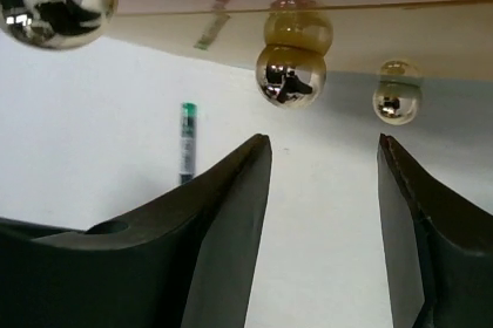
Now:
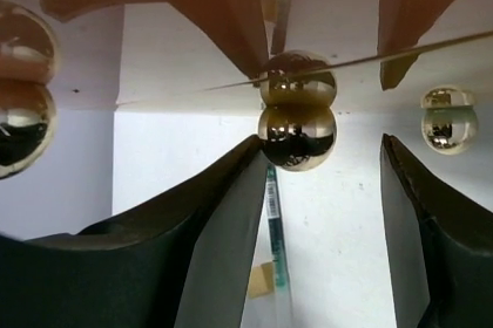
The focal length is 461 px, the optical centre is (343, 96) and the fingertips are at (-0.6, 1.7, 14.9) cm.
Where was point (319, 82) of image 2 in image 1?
[321, 28]
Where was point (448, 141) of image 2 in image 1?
[395, 112]
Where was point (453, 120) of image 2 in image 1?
[402, 94]
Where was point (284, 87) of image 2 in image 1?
[289, 28]
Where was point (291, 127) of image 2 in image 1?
[289, 71]
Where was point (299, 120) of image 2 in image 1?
[297, 65]
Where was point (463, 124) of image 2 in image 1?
[410, 100]
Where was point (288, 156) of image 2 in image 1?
[284, 95]
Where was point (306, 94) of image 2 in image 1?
[307, 39]
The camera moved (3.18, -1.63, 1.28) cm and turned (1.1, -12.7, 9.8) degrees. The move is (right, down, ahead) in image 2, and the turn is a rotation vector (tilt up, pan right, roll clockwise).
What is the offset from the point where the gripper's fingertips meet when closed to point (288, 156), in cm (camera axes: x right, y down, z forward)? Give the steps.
Same point in image 1: (284, 95)
Lens distortion: small
With the camera's turn undone = (284, 95) rotated by (-1.1, 12.7, -9.8) degrees = (388, 105)
Disparity in x = 388 - 288 = 100 px
Pixels from centre = 388 - 343 = 45 px
Depth = (focal length * move right - pixels from centre * move ahead) / disparity = (461 * 3.18 - 45 * 1.28) / 100 = (1465.98 - 57.6) / 100 = 1408.38 / 100 = 14.1 cm
Right of the camera = (x - centre x) * depth / focal length = (288 - 343) * 14.1 / 461 = -1.7 cm
Down from the camera = (y - centre y) * depth / focal length = (156 - 96) * 14.1 / 461 = 1.8 cm
Offset = (right, down, depth) - fingertips = (-1.7, 1.8, 14.1) - (-0.6, 1.7, 14.9) = (-1.1, 0.1, -0.8) cm
Between the fingers? yes
